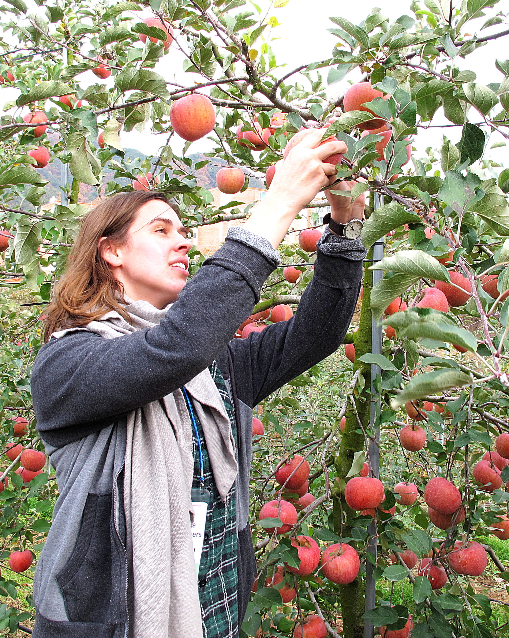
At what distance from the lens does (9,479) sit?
2.54 m

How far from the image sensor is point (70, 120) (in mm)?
1142

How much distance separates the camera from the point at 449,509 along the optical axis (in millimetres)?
1492

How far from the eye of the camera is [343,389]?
3701 mm

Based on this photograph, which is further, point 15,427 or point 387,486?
point 387,486

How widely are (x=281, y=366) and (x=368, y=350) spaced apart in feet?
2.13

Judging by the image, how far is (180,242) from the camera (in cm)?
120

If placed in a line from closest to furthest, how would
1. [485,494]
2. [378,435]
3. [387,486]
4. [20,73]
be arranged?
[378,435], [485,494], [20,73], [387,486]

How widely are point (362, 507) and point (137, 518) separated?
0.83 metres

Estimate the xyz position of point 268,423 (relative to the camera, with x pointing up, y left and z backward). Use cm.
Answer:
(-48, -6, -242)

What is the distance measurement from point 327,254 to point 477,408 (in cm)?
64

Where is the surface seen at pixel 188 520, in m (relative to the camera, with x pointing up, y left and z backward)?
(-0.37, 0.12, -0.95)

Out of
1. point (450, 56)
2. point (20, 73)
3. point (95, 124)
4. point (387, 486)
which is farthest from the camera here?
point (387, 486)

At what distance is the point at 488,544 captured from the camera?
3.79m

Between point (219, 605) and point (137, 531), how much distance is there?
0.31 metres

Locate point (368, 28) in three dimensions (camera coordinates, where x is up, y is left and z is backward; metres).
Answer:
(0.60, -0.23, -1.07)

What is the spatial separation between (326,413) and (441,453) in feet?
4.66

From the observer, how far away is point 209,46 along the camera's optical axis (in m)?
1.21

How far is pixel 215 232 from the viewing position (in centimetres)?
2120

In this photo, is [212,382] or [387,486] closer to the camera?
[212,382]

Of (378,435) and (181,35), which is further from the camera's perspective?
(378,435)

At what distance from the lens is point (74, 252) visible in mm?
1318

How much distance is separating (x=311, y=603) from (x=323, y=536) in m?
0.31
